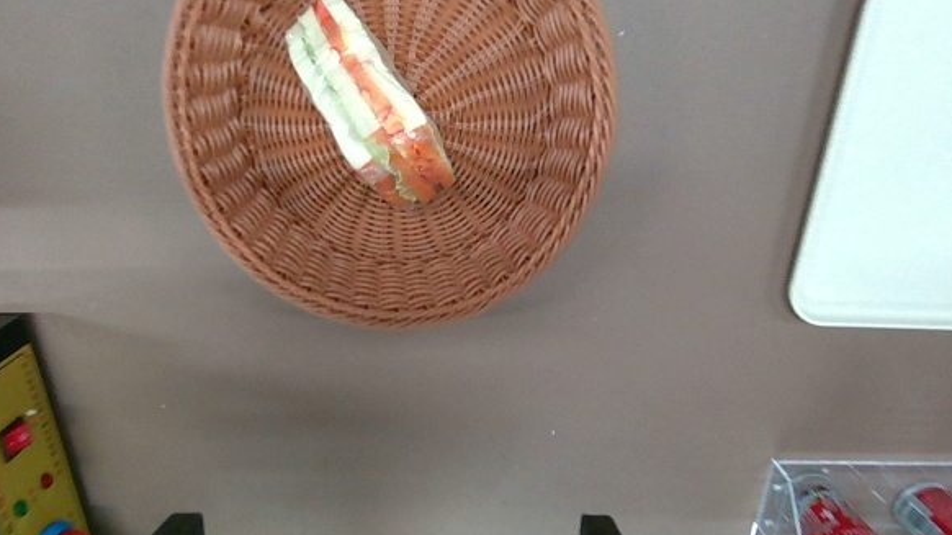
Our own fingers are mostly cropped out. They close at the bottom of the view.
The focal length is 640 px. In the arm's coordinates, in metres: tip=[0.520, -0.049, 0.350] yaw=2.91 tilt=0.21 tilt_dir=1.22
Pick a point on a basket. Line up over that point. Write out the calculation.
Basket: at (484, 17)
Spot straight below the gripper: (436, 222)
Gap right in the picture ≈ 0.034 m
Gap up in the picture ≈ 0.142 m
Picture right, in the arm's axes = (cos(yaw), sin(yaw)) = (cos(2.91), sin(2.91)) = (-0.973, 0.230)
Picture up, in the arm's axes = (-sin(yaw), cos(yaw)) = (-0.230, -0.973)
Move = gap right × picture right + gap up × picture up = 0.034 × (-0.973, 0.230) + 0.142 × (-0.230, -0.973) = (-0.066, -0.130) m
New position = tip + move = (0.520, -0.049) + (-0.066, -0.130) = (0.454, -0.179) m
Distance to move = √((-0.066)² + (-0.130)²) = 0.146 m
Already lined up (within 0.02 m)? 0.146 ≥ 0.02, so no
